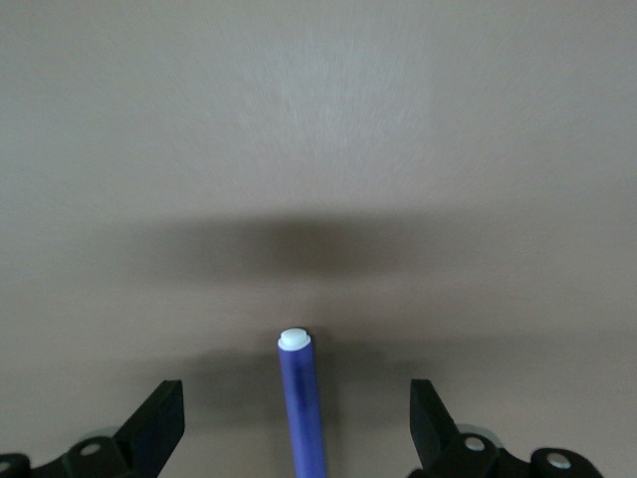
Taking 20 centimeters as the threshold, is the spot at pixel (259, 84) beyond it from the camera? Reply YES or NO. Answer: NO
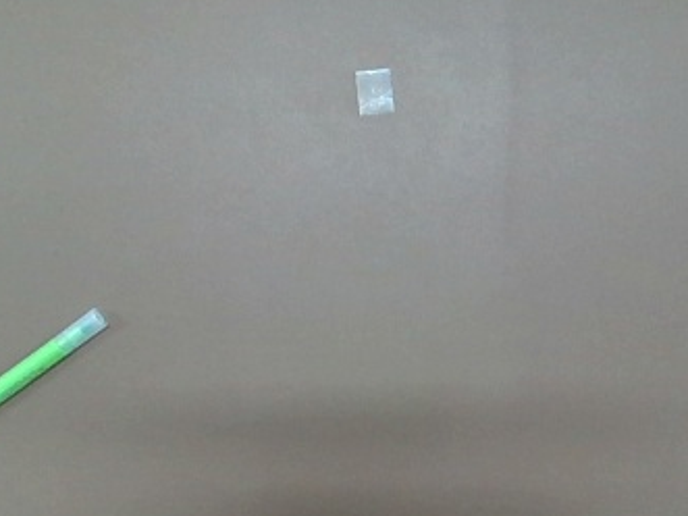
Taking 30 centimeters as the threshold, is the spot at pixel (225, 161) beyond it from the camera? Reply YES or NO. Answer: YES
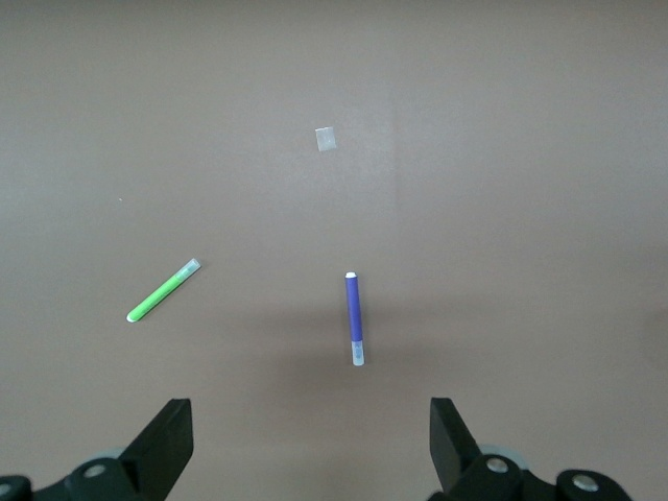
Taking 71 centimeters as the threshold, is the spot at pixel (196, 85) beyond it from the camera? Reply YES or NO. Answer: NO
